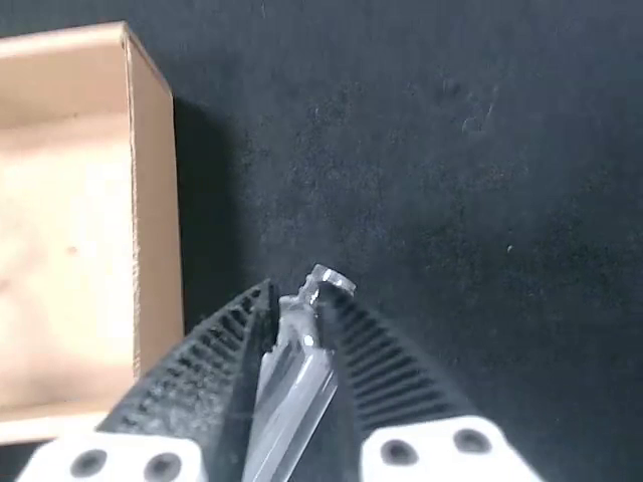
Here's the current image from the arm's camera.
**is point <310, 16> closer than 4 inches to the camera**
No.

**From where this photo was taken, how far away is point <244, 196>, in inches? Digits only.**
8.5

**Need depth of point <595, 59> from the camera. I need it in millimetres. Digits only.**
213

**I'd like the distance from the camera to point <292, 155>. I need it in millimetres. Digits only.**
218

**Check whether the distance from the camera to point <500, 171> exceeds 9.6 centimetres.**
Yes.

